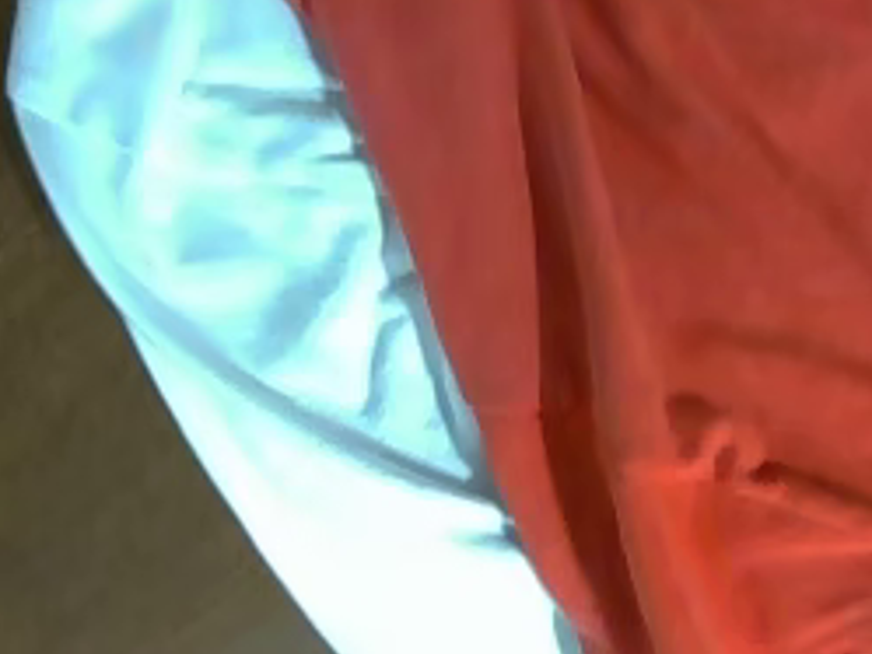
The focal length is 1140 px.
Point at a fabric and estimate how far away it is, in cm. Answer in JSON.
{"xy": [201, 166], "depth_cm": 26.2}
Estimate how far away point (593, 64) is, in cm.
25.3
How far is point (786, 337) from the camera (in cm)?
26.2
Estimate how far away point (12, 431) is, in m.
0.285
